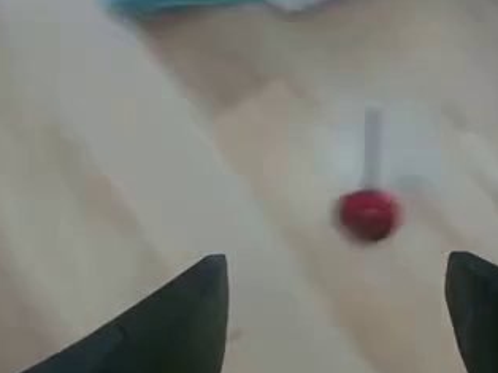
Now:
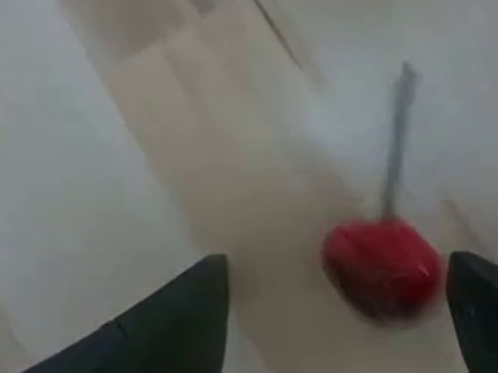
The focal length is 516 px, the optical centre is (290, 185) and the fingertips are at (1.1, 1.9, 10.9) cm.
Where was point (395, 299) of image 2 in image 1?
[378, 229]
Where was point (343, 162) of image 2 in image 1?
[341, 161]
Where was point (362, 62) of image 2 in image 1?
[347, 107]
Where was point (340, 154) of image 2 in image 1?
[339, 158]
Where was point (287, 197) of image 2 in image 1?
[312, 183]
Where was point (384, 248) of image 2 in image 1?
[369, 203]
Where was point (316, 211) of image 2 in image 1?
[329, 188]
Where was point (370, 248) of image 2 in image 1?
[361, 204]
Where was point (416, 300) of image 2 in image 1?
[389, 228]
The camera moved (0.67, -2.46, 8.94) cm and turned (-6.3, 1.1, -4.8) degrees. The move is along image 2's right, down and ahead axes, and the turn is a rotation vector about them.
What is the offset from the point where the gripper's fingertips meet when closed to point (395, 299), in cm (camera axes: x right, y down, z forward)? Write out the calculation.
Same point in image 1: (378, 229)
Lens distortion: small
Without the rotation = (378, 229) rotated by (6.3, -1.1, 4.8) degrees = (366, 179)
Disparity in y = 179 − 299 = -120 px
Pixels from centre = 179 − 185 = -6 px
Depth = (focal length × move down − pixels from centre × move ahead) ÷ disparity = (516 × (-2.46) − (-6) × 8.94) ÷ (-120) = (-1269.36 − (-53.64)) ÷ (-120) = -1215.72 ÷ (-120) = 10.1 cm
Right of the camera = (x − centre x) × depth ÷ focal length = (395 − 290) × 10.1 ÷ 516 = 2.1 cm
Down from the camera = (y − centre y) × depth ÷ focal length = (299 − 185) × 10.1 ÷ 516 = 2.2 cm
Offset = (right, down, depth) − fingertips = (2.1, 2.2, 10.1) − (1.1, 1.9, 10.9) = (1.0, 0.3, -0.8) cm
Would closing now pinch that exact spot? yes
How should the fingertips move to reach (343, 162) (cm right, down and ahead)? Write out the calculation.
Same point in image 1: (341, 161)
Lens distortion: small
Without the rotation = (341, 161) rotated by (6.3, -1.1, 4.8) degrees = (336, 108)
Disparity in y = 108 − 162 = -54 px
Pixels from centre = 108 − 185 = -77 px
Depth = (focal length × move down − pixels from centre × move ahead) ÷ disparity = (516 × (-2.46) − (-77) × 8.94) ÷ (-54) = (-1269.36 − (-688.38)) ÷ (-54) = -580.98 ÷ (-54) = 10.8 cm
Right of the camera = (x − centre x) × depth ÷ focal length = (343 − 290) × 10.8 ÷ 516 = 1.1 cm
Down from the camera = (y − centre y) × depth ÷ focal length = (162 − 185) × 10.8 ÷ 516 = -0.5 cm
Offset = (right, down, depth) − fingertips = (1.1, -0.5, 10.8) − (1.1, 1.9, 10.9) = (0.0, -2.4, -0.1) cm
Would closing now pinch that exact spot? no
